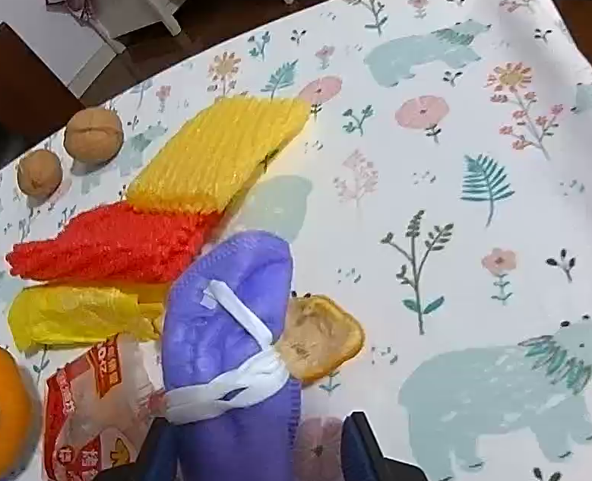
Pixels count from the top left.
Comparing the worktop at (523, 232) with the purple mask at (234, 339), the nearer to the camera is the purple mask.
Behind point (20, 431), at a greater camera distance, sits point (42, 286), by 40 millimetres.
The depth of point (134, 384) is 138 millimetres.
The distance of point (494, 155) from the worktop at (523, 232) is about 37 millimetres.
The real-world distance between point (20, 431) and point (42, 286) is approximately 68 millimetres.
In camera coordinates, point (454, 217) has a depth of 157 millimetres.
